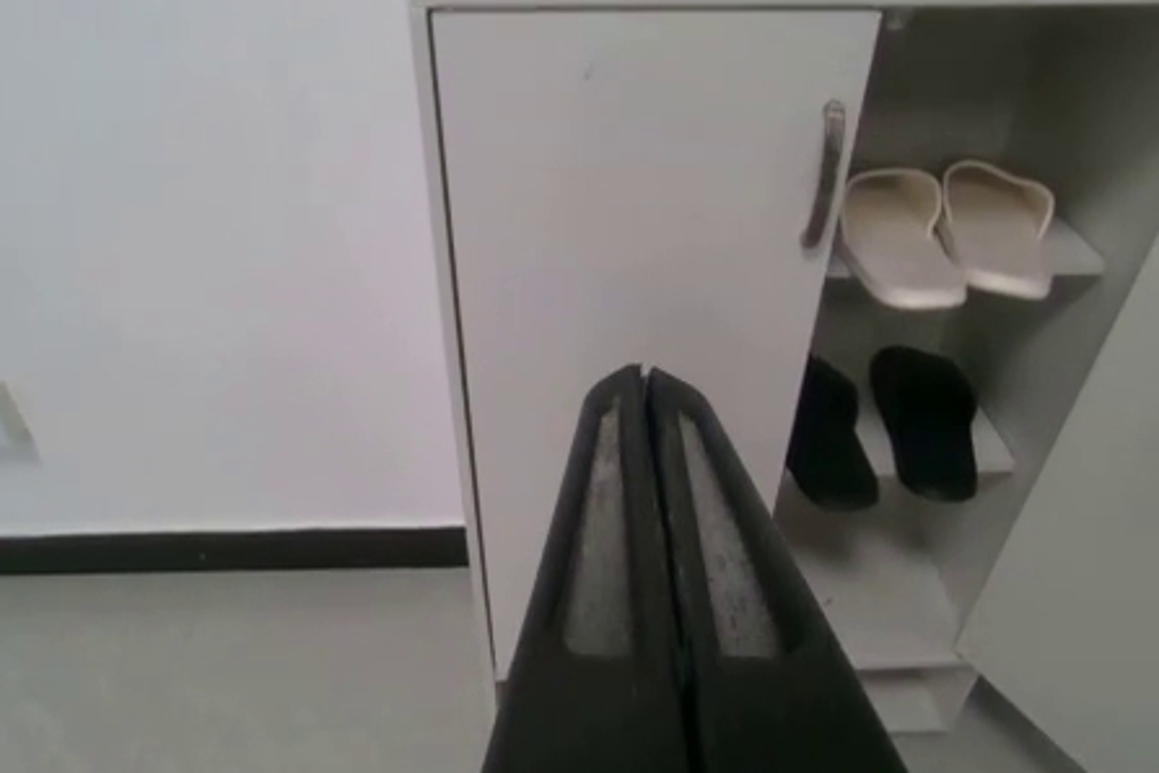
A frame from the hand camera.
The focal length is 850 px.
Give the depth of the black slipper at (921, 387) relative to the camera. 79.4 centimeters
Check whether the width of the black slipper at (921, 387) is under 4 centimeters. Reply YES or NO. NO
